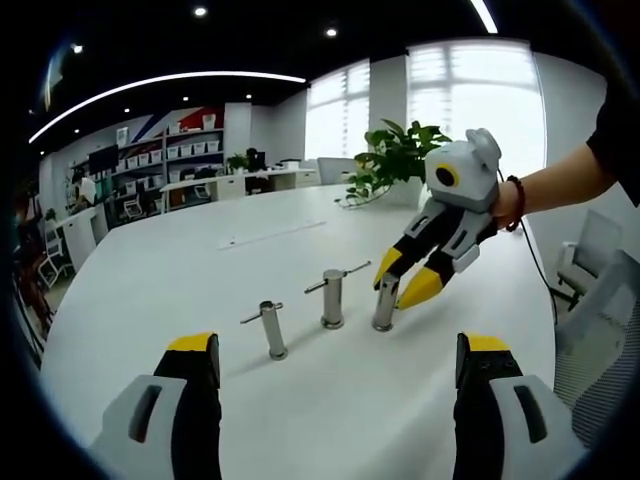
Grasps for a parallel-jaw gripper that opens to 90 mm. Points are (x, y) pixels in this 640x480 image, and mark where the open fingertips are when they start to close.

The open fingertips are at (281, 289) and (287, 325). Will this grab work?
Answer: No

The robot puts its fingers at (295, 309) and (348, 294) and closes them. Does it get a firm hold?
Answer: Yes

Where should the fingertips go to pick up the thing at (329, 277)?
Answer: [[303, 295], [358, 308]]

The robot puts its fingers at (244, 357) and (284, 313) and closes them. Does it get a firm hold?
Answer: Yes

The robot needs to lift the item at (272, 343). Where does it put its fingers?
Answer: [[231, 342], [299, 322]]

